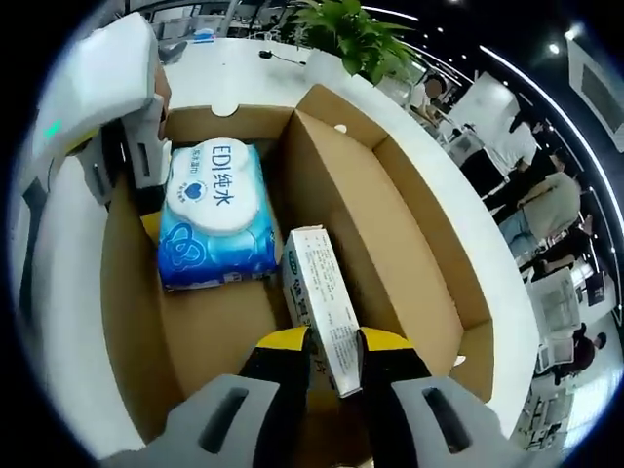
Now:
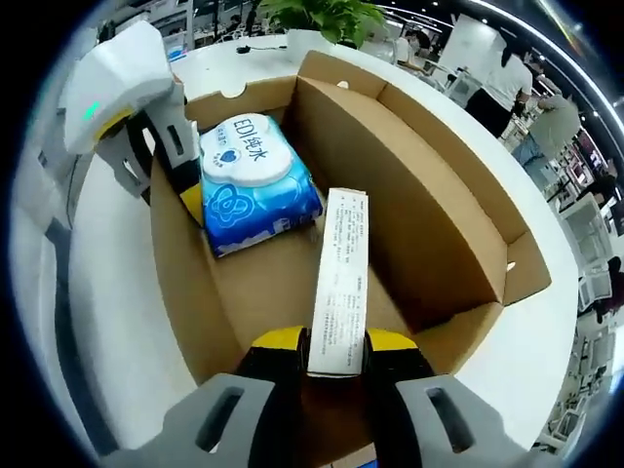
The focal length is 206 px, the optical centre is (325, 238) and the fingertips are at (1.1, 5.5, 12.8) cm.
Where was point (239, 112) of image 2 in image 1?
[225, 134]
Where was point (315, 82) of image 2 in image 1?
[310, 120]
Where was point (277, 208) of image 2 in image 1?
[229, 264]
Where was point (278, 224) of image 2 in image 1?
[229, 276]
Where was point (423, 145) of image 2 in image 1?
[402, 215]
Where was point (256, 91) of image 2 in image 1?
[247, 115]
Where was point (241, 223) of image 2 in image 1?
[190, 271]
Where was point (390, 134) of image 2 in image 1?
[363, 202]
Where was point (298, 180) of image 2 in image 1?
[257, 239]
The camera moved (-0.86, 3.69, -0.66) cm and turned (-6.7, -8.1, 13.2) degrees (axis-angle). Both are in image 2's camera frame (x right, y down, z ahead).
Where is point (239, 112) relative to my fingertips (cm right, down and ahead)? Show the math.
In image 1: (225, 134)
Lens distortion: too large to triangulate
Estimated depth ~ 18.5 cm
Right of the camera ~ -9.7 cm
Down from the camera ~ -14.1 cm
Offset = (right, down, depth) - fingertips = (-9.7, -14.1, 18.5) - (1.1, 5.5, 12.8) = (-10.8, -19.6, 5.7) cm
Would the fingertips close on that exact spot? no
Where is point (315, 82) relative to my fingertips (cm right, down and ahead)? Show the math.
In image 1: (310, 120)
Lens distortion: too large to triangulate
Estimated depth ~ 18.8 cm
Right of the camera ~ -1.2 cm
Down from the camera ~ -18.0 cm
Offset = (right, down, depth) - fingertips = (-1.2, -18.0, 18.8) - (1.1, 5.5, 12.8) = (-2.3, -23.5, 6.0) cm
Would the fingertips close on that exact spot? no
